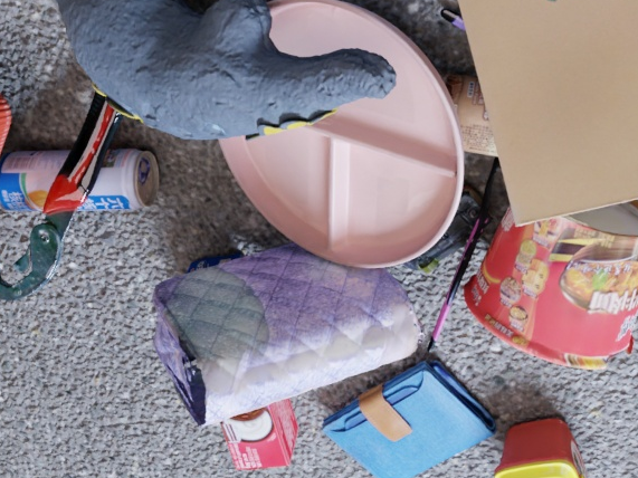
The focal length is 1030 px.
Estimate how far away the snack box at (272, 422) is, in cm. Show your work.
Edges: (211, 256), (271, 468)
Actual size parallel to the image plane ≈ 20.4 cm
Size in pixels = √((271 - 211)² + (468 - 256)²) = 220 px
Depth = focal length · actual size / size in pixels = 1030 · 20.4 / 220 = 95.5 cm
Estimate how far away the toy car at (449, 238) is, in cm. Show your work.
Edges: (481, 192), (422, 272)
Actual size parallel to the image plane ≈ 8.2 cm
Size in pixels = √((481 - 422)² + (272 - 192)²) = 99 px
Depth = focal length · actual size / size in pixels = 1030 · 8.2 / 99 = 85.3 cm
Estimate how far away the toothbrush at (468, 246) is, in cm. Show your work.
Edges: (498, 158), (428, 356)
Actual size parallel to the image plane ≈ 16.8 cm
Size in pixels = √((498 - 428)² + (356 - 158)²) = 210 px
Depth = focal length · actual size / size in pixels = 1030 · 16.8 / 210 = 82.4 cm
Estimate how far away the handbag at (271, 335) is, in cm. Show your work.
Edges: (163, 366), (402, 285)
Actual size parallel to the image plane ≈ 20.4 cm
Size in pixels = √((402 - 163)² + (366 - 285)²) = 252 px
Depth = focal length · actual size / size in pixels = 1030 · 20.4 / 252 = 83.4 cm
